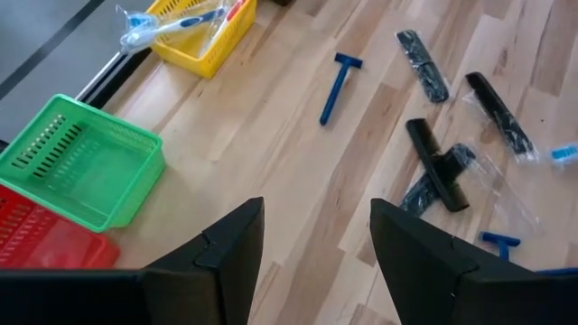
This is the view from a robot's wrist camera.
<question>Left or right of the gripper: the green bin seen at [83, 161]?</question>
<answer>left</answer>
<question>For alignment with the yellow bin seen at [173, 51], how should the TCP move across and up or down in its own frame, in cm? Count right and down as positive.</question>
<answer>-15.5, -6.5</answer>
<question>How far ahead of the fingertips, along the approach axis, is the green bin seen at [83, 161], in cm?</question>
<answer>24.8</answer>
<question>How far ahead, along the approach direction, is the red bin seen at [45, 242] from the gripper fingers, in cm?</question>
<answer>18.7</answer>
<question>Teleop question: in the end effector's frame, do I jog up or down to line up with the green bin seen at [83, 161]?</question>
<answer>down</answer>
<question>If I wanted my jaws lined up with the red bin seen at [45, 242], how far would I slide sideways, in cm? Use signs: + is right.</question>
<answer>-29.5</answer>
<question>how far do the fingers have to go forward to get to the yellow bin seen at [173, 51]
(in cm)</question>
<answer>28.6</answer>
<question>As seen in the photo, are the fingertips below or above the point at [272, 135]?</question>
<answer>below</answer>
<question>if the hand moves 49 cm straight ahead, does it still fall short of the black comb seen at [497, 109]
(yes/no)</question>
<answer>no</answer>
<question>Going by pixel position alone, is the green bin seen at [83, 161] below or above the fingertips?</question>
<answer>above</answer>
